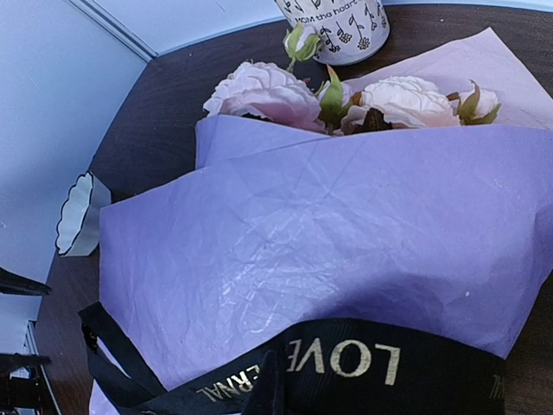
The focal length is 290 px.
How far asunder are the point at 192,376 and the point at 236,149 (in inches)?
4.87

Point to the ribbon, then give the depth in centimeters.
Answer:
[388,362], 7.4 centimeters

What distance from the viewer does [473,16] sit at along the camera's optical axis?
7.85 inches

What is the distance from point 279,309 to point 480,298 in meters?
0.076

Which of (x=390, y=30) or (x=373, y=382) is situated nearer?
(x=373, y=382)

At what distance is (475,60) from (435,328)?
0.217m

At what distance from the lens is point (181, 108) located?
0.384 meters

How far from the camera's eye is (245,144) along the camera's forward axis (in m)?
0.122

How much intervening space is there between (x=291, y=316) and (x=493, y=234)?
0.264ft

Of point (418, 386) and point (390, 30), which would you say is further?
point (390, 30)

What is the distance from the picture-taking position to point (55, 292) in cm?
43.3

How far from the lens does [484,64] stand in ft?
0.583

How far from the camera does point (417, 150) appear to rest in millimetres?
96

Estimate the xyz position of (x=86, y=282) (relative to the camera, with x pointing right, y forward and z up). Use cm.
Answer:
(-29.4, 36.7, -11.6)

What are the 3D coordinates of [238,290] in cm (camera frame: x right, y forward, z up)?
(-1.8, 12.4, -3.7)

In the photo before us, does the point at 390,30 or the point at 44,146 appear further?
the point at 44,146

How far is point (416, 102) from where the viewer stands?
0.134 metres

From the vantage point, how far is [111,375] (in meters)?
0.177
